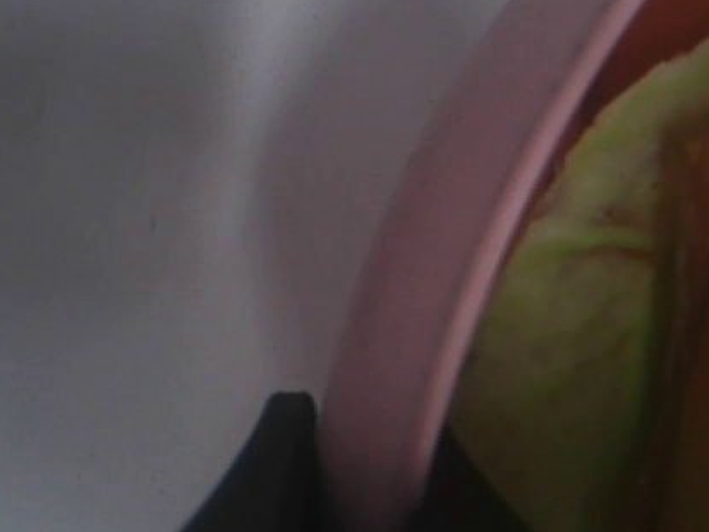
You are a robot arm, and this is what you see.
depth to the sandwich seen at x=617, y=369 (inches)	4.5
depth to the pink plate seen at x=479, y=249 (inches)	3.2
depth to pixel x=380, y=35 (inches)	8.2
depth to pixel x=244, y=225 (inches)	7.6
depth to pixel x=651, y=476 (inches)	4.5
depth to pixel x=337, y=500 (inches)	3.6
